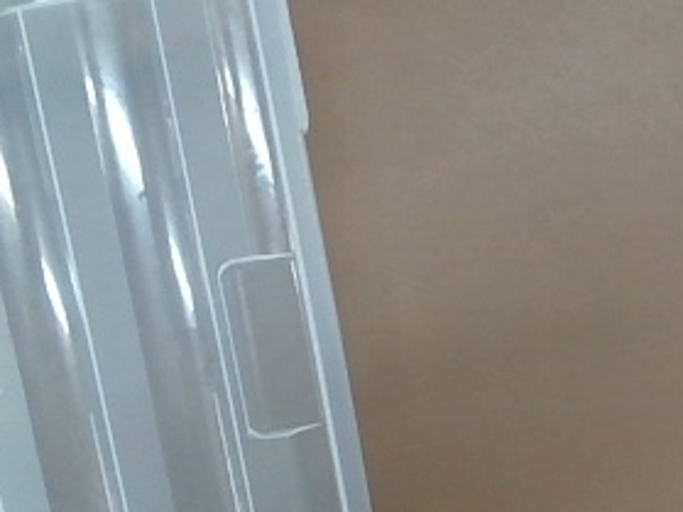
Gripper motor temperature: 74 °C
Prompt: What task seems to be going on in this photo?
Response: No clear task can be made out, as the view only shows a clear, ridged plastic object against a plain brown surface.

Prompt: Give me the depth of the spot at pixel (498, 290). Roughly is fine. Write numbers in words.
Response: Sixty centimetres

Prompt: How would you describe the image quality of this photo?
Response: Slightly soft and grainy

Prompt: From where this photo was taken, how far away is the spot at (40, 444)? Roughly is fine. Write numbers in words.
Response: Sixty-two centimetres

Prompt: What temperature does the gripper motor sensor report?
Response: The gripper motor sensor reports 74 °C.

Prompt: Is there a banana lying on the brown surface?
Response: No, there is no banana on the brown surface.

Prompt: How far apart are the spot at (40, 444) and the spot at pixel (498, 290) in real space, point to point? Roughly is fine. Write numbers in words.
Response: Thirty-one centimetres

